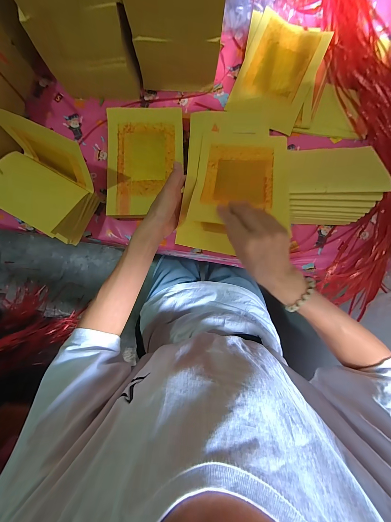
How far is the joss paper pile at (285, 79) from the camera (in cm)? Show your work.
Opposite edges: (316, 29), (276, 131)
Physical size ≈ 24.7 cm
Size in the image = √((316 − 276)² + (131 − 29)²) = 110 px
Focal length ≈ 210 px
Distance from the camera = focal length × physical size / size in the image = 210 × 24.7 / 110 = 47.2 cm
